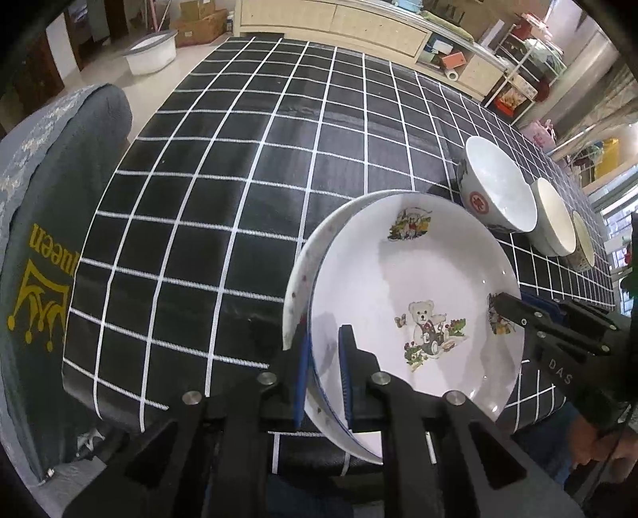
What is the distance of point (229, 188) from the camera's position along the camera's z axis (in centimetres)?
18.8

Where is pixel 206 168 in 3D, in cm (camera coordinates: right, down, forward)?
(-10.6, -8.9, 18.9)

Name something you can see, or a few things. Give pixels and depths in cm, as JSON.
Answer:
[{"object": "speckled plate", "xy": [297, 279], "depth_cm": 12.7}, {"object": "counter", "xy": [239, 167], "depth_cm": 19.6}, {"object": "teddy-bear plate", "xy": [414, 295], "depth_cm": 16.6}]

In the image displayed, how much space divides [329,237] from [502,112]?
2.056 m

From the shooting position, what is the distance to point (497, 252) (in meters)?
0.164

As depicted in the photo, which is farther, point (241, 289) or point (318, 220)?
point (318, 220)

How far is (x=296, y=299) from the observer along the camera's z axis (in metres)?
0.124

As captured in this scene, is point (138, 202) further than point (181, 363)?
Yes

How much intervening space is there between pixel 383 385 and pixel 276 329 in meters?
0.106

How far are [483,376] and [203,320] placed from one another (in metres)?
0.219

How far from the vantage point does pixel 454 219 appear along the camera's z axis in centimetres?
16.3

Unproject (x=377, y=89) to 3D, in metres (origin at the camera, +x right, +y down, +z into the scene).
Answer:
(0.077, -0.256, 0.278)

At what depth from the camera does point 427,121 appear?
27.7 cm

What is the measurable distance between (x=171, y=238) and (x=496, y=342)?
0.278 meters

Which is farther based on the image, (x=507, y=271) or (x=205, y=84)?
(x=205, y=84)

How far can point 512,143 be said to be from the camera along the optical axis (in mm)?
342

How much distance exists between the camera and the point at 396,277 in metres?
0.163

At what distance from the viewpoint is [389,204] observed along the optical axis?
0.147 m
